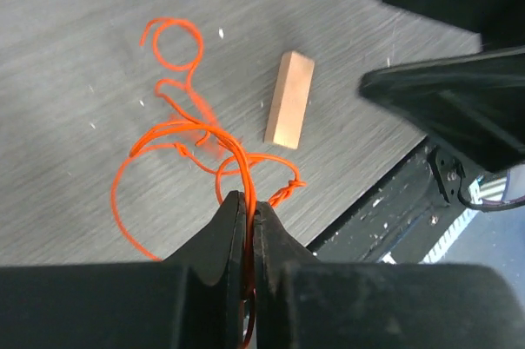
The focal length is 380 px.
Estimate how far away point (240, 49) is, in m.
0.289
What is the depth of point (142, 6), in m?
0.249
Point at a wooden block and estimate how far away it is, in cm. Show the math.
Location: (296, 65)
Edges: (280, 145), (299, 54)
Size in the image = sqrt((299 - 280)^2 + (145 - 54)^2) = 93 px
Physical size: about 7.5 cm
Distance = focal length * physical size / size in the image = 380 * 7.5 / 93 = 30.6 cm
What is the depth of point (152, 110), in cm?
25.6
